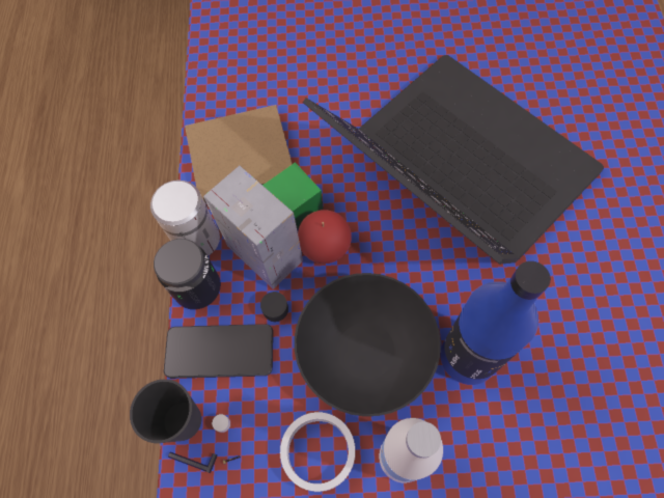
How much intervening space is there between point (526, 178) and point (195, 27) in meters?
0.620

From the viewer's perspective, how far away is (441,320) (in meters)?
0.802

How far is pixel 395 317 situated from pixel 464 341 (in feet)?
0.537

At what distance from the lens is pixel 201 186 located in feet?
2.865

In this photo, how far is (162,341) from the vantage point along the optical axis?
4.921 feet

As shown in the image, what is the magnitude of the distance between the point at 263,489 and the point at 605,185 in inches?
25.62

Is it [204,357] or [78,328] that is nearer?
[204,357]

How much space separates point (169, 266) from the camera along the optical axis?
2.412 ft

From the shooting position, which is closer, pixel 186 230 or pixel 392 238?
pixel 186 230

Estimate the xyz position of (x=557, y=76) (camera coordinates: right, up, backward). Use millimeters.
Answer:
(370, 283, -959)

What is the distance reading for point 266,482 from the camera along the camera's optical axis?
0.726 metres

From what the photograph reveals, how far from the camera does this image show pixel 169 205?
747 millimetres

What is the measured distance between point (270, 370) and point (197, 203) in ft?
0.782

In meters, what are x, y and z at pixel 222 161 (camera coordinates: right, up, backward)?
(-0.167, 0.133, -0.889)

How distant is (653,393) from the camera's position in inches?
29.70

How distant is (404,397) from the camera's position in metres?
0.726

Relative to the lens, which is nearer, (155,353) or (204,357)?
(204,357)
